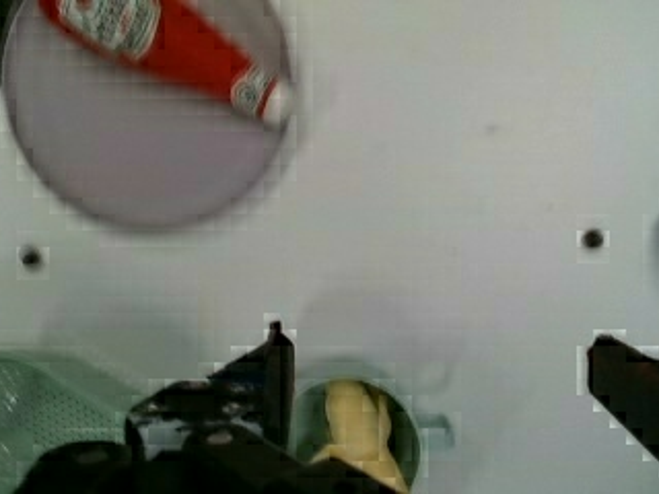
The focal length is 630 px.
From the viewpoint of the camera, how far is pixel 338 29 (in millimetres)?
508

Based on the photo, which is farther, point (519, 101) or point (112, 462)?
point (519, 101)

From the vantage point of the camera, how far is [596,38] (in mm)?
514

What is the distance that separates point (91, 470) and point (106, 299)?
1.446ft

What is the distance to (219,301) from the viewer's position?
50.8cm

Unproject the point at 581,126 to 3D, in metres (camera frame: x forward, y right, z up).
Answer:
(0.516, 0.202, 0.097)

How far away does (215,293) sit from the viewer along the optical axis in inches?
20.00

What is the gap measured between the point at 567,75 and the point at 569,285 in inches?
6.63

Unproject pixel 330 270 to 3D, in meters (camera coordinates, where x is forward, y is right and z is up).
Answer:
(0.515, 0.001, -0.019)

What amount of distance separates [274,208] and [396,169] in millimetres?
103

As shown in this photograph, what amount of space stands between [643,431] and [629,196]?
1.349ft

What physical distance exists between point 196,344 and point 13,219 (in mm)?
179

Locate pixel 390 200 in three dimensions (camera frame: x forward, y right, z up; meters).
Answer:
(0.516, 0.049, 0.038)

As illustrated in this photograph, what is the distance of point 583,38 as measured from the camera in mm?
514

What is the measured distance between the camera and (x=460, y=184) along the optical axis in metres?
0.517

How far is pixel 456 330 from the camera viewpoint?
1.687 feet

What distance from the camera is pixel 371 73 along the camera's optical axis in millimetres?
509

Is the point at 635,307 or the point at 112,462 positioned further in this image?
the point at 635,307

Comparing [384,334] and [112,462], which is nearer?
[112,462]

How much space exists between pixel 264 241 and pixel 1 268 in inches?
8.41

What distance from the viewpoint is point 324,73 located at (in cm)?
50.7
